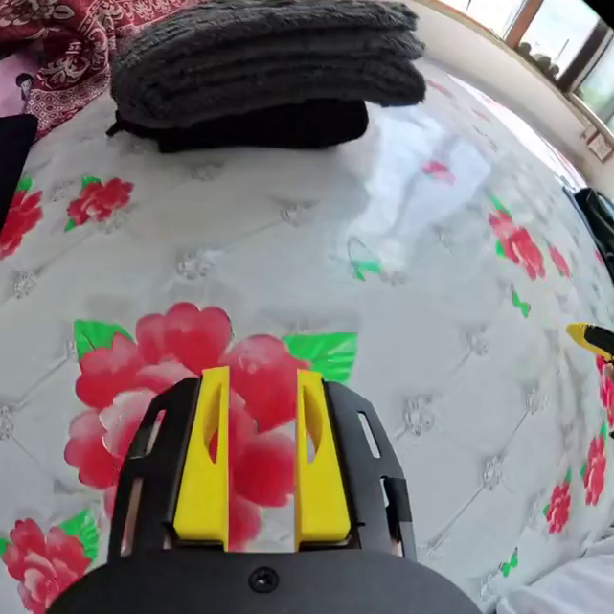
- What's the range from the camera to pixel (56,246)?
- about 8.4 inches
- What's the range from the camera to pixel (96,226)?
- about 9.1 inches
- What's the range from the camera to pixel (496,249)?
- about 14.3 inches
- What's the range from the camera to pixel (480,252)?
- about 13.6 inches
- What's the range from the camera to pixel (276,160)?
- about 12.8 inches
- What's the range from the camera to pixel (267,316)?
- about 8.9 inches
